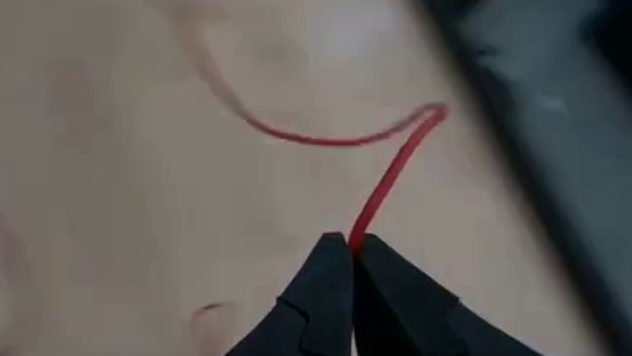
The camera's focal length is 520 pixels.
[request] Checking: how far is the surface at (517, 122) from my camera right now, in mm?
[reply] 397 millimeters.
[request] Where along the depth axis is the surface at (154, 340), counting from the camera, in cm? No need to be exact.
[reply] 26 centimeters.
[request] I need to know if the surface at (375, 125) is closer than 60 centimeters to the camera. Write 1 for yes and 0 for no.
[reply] 1
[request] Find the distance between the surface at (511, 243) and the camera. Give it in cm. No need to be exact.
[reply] 37 centimeters.
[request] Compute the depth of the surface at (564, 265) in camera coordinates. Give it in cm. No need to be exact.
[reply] 37 centimeters.
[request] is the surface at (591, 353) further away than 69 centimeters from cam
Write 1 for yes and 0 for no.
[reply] 0
